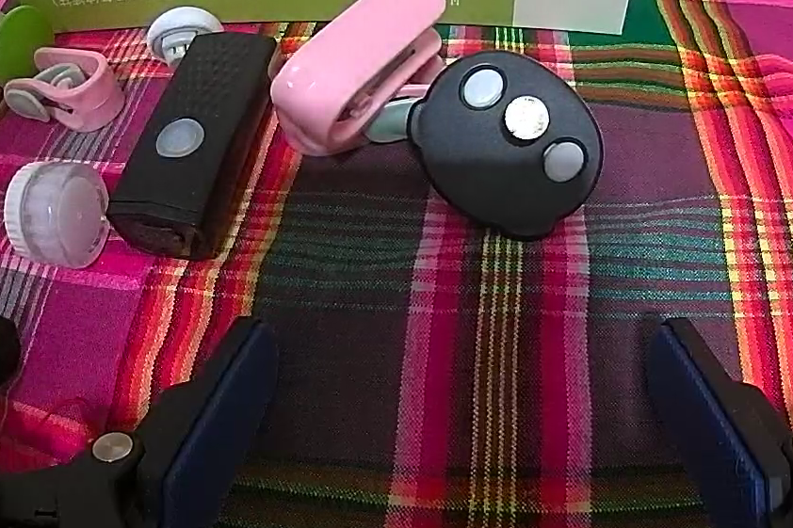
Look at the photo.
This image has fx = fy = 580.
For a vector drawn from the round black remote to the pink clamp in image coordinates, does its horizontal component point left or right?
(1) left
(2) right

1

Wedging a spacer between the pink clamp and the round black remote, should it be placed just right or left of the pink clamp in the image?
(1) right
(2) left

1

